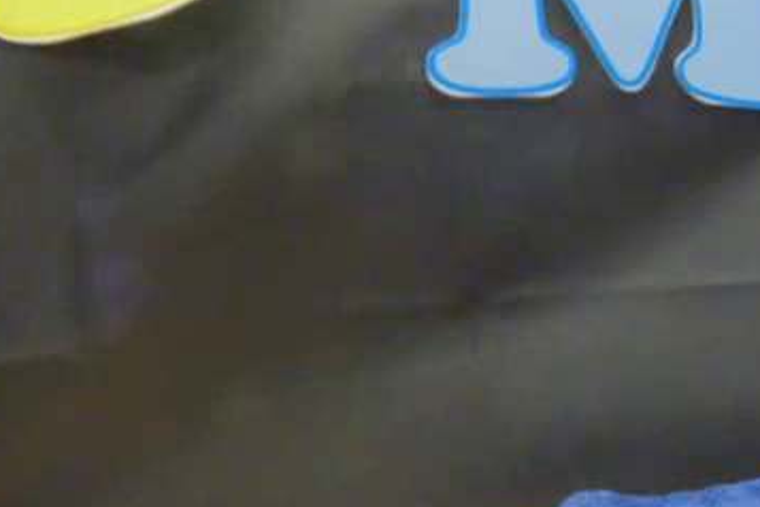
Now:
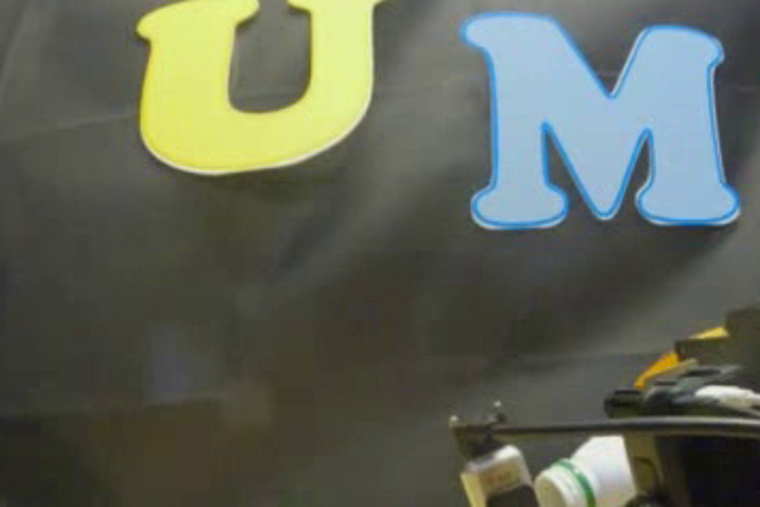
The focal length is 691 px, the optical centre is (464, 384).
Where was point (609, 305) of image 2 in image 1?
[637, 219]
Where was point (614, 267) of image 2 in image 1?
[643, 162]
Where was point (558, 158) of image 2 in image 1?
[560, 4]
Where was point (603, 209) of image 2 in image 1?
[627, 76]
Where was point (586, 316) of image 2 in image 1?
[602, 233]
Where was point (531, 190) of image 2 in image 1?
[519, 44]
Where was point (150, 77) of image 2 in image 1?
out of view
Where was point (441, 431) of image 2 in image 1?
[385, 395]
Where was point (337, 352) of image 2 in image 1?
[217, 287]
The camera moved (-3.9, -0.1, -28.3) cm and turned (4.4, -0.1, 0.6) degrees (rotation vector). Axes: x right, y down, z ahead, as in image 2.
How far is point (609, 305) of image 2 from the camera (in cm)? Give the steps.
Same point in image 1: (637, 219)
Lens distortion: too large to triangulate
Depth by eye ≈ 79.9 cm
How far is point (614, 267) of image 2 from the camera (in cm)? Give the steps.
Same point in image 1: (643, 162)
Lens distortion: too large to triangulate
Depth by eye ≈ 79.3 cm
